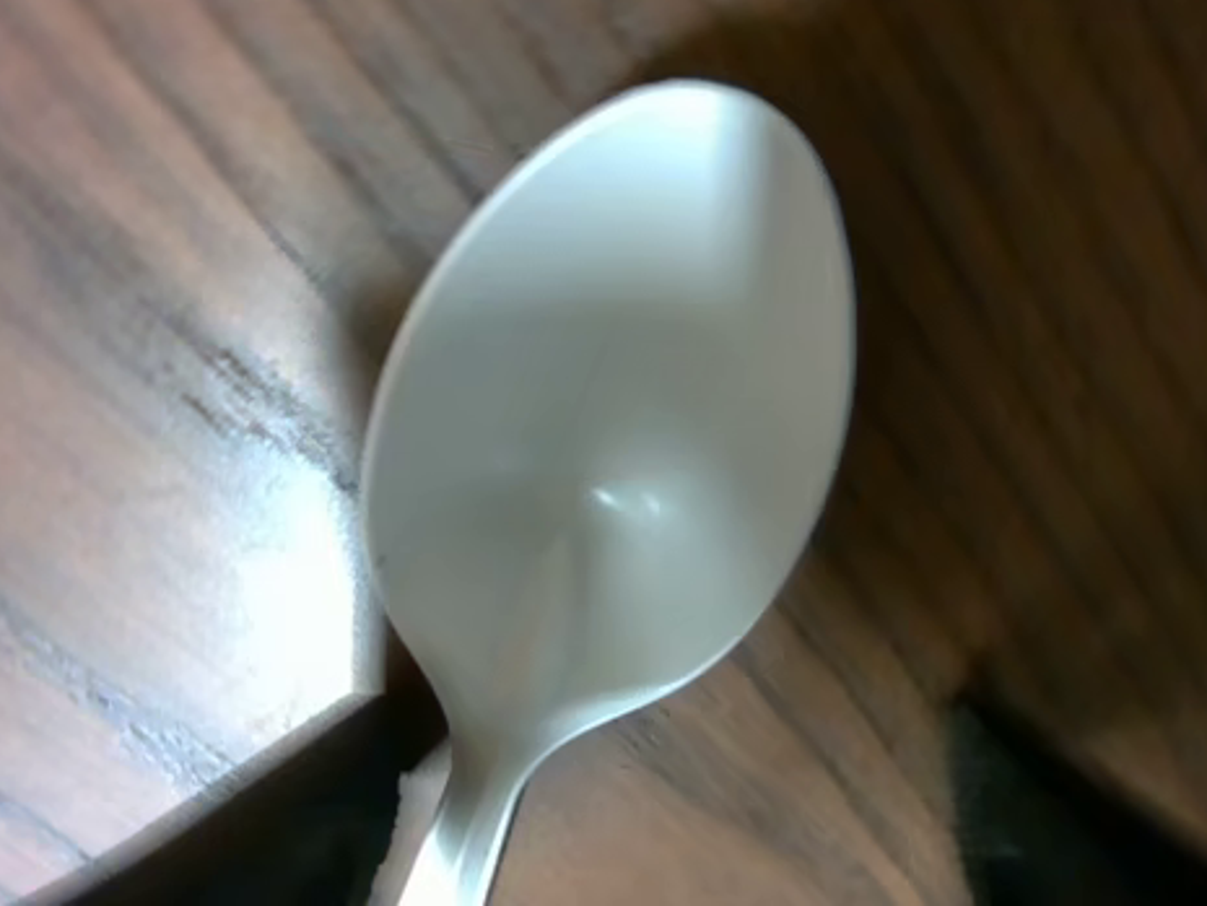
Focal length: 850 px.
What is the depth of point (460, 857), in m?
0.098
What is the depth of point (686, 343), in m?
0.071
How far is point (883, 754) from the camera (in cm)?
9.6
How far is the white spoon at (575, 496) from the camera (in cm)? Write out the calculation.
True size ≈ 4.0 cm
Edges: (386, 370), (755, 617)
Apparent size = √((755 − 386)² + (617 − 370)²) = 444 px
Depth = focal length × true size / apparent size = 850 × 4.0 / 444 = 7.7 cm
